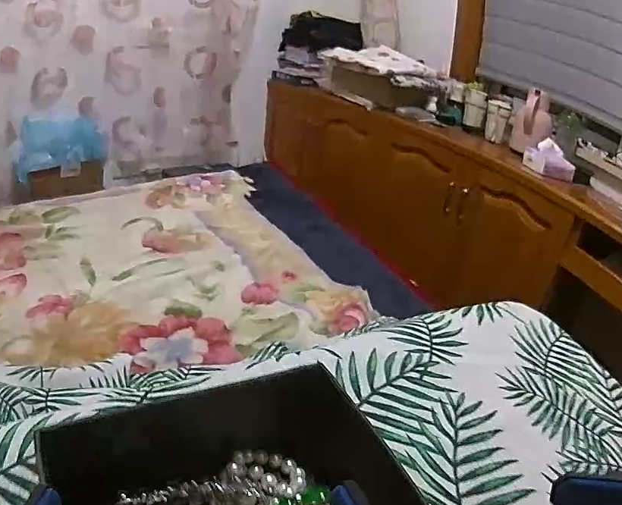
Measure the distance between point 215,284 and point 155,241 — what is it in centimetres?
23.2

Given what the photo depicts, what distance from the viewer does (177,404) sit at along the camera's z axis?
0.170 metres

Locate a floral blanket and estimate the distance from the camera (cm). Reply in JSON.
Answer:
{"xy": [46, 280], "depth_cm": 81.2}

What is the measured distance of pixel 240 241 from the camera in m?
1.059

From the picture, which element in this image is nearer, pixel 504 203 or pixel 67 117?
pixel 504 203

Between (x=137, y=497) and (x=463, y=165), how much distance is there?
1432 mm

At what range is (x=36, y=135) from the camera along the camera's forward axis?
1615 millimetres

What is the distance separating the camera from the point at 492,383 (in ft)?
1.015

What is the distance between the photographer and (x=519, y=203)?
1276mm

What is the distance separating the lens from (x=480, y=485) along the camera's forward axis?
22.8 cm

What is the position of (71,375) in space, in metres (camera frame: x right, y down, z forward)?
(-0.295, 0.146, 0.509)

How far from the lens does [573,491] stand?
136 millimetres

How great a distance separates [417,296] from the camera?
0.985m

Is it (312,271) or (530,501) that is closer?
(530,501)

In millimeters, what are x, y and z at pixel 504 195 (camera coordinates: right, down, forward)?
(580, -196, 1316)

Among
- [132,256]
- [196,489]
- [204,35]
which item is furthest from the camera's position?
[204,35]

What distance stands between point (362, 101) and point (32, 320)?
4.705ft

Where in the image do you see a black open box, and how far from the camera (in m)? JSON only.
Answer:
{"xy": [198, 412], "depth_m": 0.177}

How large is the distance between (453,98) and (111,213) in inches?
53.31
